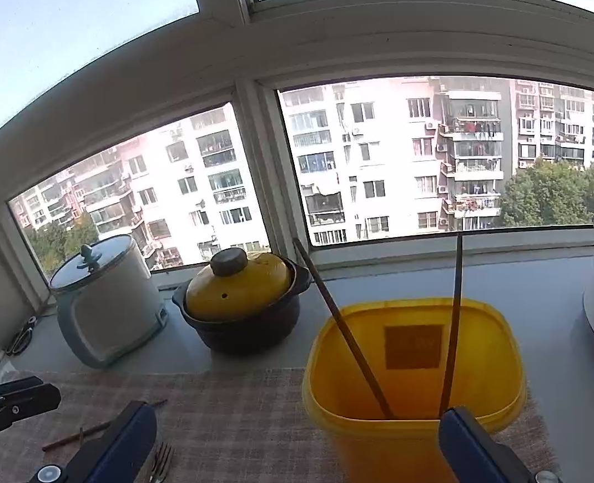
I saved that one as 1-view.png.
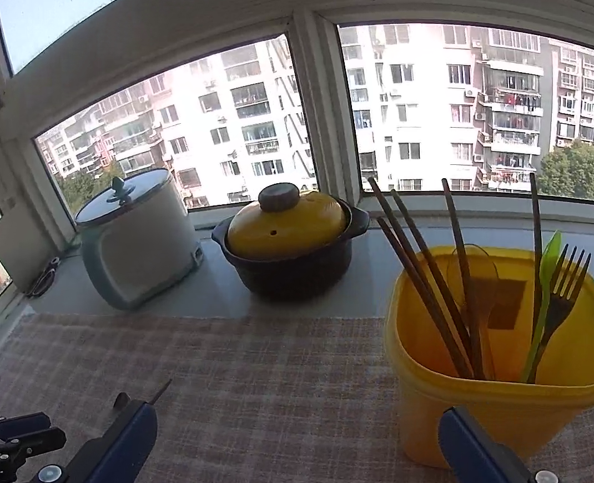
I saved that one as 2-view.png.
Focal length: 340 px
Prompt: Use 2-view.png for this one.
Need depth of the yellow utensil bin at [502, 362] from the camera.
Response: The distance between the lens and the yellow utensil bin at [502, 362] is 9.7 in.

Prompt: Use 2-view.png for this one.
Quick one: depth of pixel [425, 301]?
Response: Along the camera's viewing axis, pixel [425, 301] is 7.9 in out.

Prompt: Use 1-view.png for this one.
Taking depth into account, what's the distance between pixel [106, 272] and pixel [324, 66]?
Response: The distance of pixel [106, 272] from pixel [324, 66] is about 16.7 in.

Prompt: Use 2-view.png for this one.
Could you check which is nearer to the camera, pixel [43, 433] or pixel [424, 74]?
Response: Of the two, pixel [43, 433] and pixel [424, 74], the one nearest the camera is pixel [43, 433].

